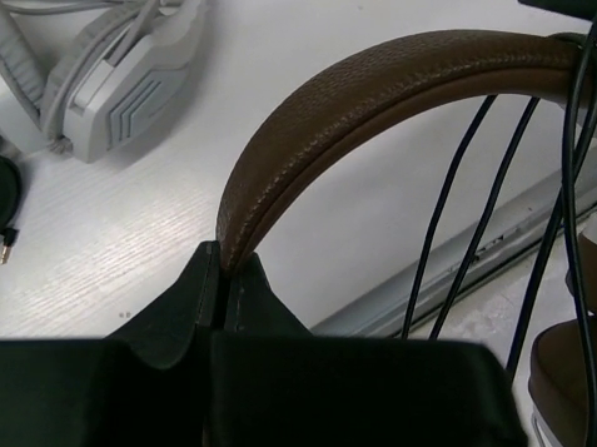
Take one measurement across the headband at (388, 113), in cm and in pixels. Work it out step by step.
Actual span: about 8.8 cm
Edge pixels: (221, 198), (543, 36)
Span in pixels = sqrt((543 - 221)^2 + (198 - 36)^2) = 360 px
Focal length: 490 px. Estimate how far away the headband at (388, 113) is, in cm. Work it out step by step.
Depth = focal length * actual span / span in pixels = 490 * 8.8 / 360 = 12.0 cm
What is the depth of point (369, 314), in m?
0.381
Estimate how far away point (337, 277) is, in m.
0.382
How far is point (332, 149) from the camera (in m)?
0.112
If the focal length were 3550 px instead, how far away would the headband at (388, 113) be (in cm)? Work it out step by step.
Depth = focal length * actual span / span in pixels = 3550 * 8.8 / 360 = 86.8 cm
